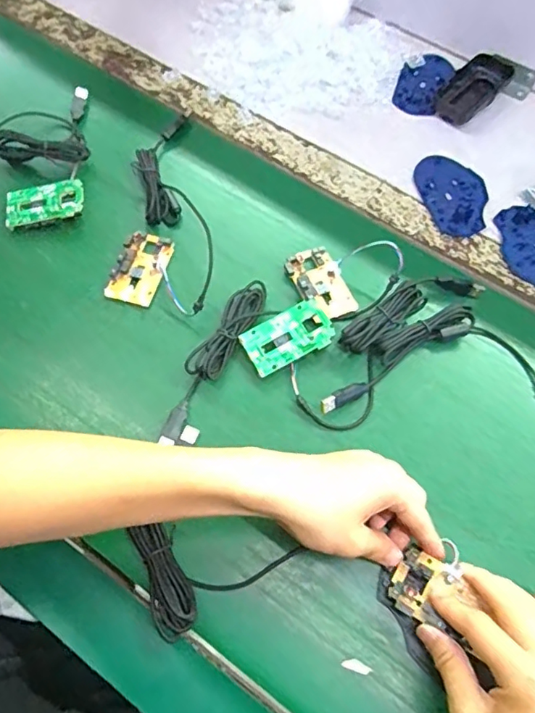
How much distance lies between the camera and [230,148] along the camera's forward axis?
59.7 cm

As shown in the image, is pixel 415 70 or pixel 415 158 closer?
pixel 415 158

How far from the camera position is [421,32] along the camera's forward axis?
2.334ft

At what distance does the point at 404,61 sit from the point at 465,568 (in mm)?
606

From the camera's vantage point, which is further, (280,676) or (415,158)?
(415,158)

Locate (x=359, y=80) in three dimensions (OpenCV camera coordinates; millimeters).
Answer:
(112, -337, 655)

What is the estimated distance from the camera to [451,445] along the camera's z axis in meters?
0.460

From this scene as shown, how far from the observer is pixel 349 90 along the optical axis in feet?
2.132

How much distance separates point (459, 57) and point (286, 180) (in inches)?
12.69

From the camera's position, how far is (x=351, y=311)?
1.665 feet

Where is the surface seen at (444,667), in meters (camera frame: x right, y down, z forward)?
(0.117, 0.206, 0.355)

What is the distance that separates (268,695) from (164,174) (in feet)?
1.600

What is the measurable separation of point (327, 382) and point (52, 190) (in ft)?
1.124

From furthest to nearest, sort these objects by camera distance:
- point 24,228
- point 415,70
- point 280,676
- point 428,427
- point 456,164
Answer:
1. point 415,70
2. point 456,164
3. point 24,228
4. point 428,427
5. point 280,676

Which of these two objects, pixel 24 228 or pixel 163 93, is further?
pixel 163 93

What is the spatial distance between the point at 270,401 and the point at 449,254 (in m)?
0.245

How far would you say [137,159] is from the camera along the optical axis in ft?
1.879

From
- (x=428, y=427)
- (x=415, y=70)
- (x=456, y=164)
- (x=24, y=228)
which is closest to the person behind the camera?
(x=428, y=427)

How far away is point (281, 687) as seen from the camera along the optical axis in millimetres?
378

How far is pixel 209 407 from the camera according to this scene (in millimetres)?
463

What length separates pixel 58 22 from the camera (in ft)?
2.278

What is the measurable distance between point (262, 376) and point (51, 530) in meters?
0.208

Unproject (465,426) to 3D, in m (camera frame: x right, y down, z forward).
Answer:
(0.173, 0.061, 0.468)
